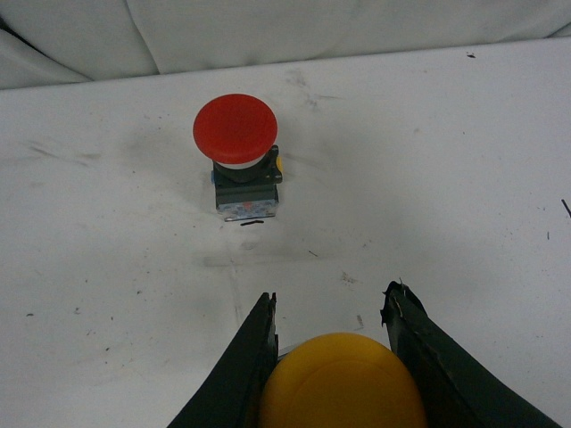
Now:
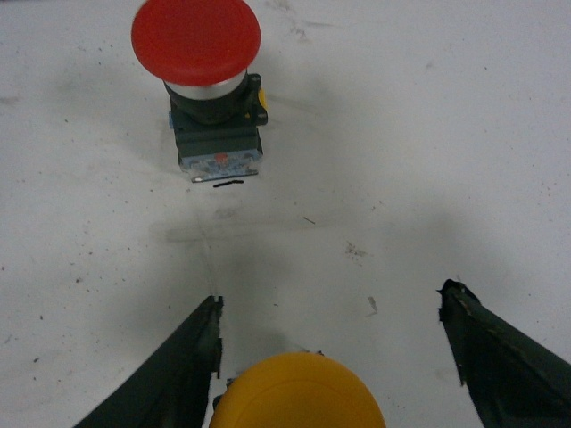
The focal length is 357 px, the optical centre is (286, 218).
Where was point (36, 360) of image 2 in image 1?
[107, 349]
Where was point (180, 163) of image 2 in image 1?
[217, 208]
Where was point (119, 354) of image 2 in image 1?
[167, 348]
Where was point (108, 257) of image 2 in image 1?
[161, 275]
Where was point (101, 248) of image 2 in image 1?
[156, 269]
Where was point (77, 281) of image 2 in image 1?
[138, 292]
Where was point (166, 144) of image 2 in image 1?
[206, 191]
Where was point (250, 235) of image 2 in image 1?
[267, 263]
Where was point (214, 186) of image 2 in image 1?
[241, 225]
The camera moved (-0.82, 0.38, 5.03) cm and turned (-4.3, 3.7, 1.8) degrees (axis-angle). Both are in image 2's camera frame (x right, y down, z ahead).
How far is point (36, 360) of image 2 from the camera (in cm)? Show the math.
In image 1: (107, 349)
Lens distortion: small
Without the rotation = (107, 349) rotated by (4.3, -3.7, -1.8) degrees = (86, 329)
Shift in x = 86 − 36 = 50 px
Pixels from centre = 86 − 286 = -200 px
Depth = (focal length × move right − pixels from centre × move ahead) ÷ shift = (357 × (-0.82) − (-200) × 5.03) ÷ 50 = (-292.74 − (-1006)) ÷ 50 = 713.26 ÷ 50 = 14.3 cm
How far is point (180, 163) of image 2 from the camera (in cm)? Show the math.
In image 1: (217, 208)
Lens distortion: small
Without the rotation = (217, 208) rotated by (4.3, -3.7, -1.8) degrees = (192, 183)
Shift in y = 183 − 163 = 20 px
Pixels from centre = 183 − 218 = -35 px
Depth = (focal length × move down − pixels from centre × move ahead) ÷ shift = (357 × 0.38 − (-35) × 5.03) ÷ 20 = (135.66 − (-176.05)) ÷ 20 = 311.71 ÷ 20 = 15.6 cm
